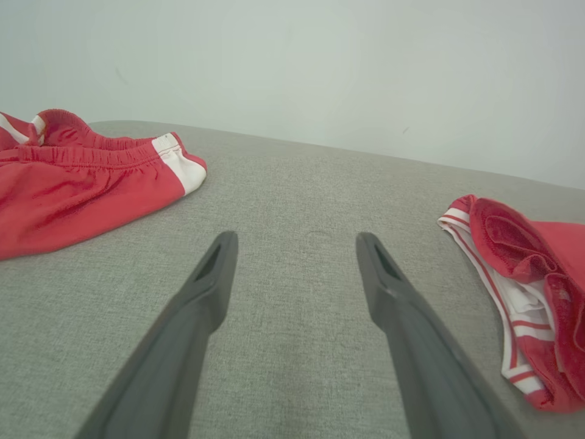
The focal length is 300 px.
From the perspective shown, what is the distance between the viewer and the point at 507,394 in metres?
0.168

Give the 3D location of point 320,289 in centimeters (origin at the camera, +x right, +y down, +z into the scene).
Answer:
(2.1, 5.1, 20.9)

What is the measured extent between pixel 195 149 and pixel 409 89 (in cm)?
43.5

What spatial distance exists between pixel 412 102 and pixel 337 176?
0.350 meters

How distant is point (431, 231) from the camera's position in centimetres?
28.2

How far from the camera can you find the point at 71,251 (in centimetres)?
20.7

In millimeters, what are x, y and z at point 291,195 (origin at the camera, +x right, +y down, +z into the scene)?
(-1, -24, 298)

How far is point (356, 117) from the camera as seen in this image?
0.601m

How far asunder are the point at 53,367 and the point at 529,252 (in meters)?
0.322

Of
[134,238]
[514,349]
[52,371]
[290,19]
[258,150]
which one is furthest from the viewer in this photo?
[290,19]

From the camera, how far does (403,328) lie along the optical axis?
7.0 centimetres

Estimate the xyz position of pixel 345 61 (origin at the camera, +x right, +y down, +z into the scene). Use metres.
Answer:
(0.097, -0.290, 0.547)

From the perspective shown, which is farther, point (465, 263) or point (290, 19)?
point (290, 19)

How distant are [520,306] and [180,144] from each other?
1.054 feet

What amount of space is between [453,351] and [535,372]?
0.174 metres

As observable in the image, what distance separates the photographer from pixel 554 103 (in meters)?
0.581

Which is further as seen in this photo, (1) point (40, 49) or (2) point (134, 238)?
(1) point (40, 49)

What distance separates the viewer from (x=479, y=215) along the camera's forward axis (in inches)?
10.27

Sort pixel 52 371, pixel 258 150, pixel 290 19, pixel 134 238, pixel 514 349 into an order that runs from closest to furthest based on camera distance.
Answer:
pixel 52 371
pixel 514 349
pixel 134 238
pixel 258 150
pixel 290 19

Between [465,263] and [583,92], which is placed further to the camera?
[583,92]

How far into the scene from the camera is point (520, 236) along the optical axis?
9.25 inches

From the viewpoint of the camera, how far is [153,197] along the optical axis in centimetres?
24.8

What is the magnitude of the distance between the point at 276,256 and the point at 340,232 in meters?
0.066
